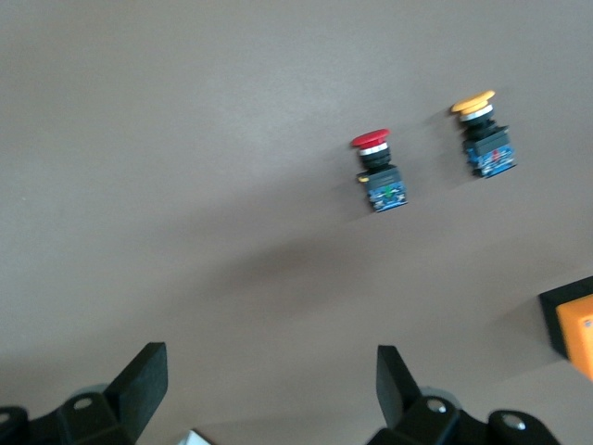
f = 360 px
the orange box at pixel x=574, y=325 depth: 36.5 centimeters
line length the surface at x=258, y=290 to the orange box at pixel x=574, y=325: 33.4 centimeters
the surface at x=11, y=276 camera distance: 40.9 centimeters
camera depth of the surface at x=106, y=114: 37.3 centimeters
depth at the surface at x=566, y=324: 37.8 centimeters
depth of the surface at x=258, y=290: 41.2 centimeters
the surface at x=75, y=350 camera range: 42.8 centimeters
